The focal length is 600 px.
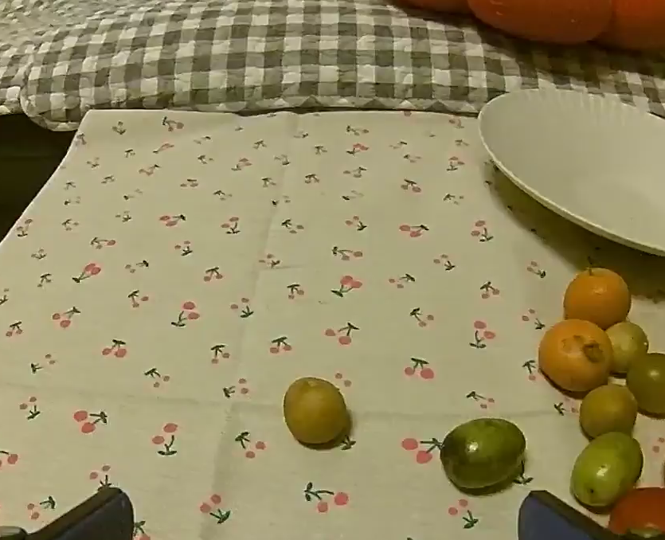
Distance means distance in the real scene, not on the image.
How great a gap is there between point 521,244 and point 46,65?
447 millimetres

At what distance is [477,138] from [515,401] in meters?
0.25

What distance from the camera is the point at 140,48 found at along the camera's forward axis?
49.1 centimetres

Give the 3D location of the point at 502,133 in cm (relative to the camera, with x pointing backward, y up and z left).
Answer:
(-38.8, 9.6, -11.5)

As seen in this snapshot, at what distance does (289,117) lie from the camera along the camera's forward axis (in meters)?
0.48

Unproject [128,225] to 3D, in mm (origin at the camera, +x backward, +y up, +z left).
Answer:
(-372, 32, 132)

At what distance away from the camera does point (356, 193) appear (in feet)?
1.29

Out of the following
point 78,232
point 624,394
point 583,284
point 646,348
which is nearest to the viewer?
point 624,394

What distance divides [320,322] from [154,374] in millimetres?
87

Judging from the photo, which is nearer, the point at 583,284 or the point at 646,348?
the point at 646,348

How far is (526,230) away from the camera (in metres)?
0.35

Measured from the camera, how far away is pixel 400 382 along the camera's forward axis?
271 millimetres

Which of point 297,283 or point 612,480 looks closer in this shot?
point 612,480

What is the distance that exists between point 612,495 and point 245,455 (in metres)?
0.15

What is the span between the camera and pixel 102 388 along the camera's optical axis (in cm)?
26.9

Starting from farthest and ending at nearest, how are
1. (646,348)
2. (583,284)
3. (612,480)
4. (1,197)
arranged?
1. (1,197)
2. (583,284)
3. (646,348)
4. (612,480)

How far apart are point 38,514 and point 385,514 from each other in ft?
0.48

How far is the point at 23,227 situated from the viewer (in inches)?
14.88

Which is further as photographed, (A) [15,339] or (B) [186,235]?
(B) [186,235]

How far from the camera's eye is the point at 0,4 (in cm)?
78.4

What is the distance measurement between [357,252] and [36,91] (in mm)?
359

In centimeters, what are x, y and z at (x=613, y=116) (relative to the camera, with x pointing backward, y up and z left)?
(-42.9, 12.9, -22.3)

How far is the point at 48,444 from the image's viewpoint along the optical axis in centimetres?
24.3
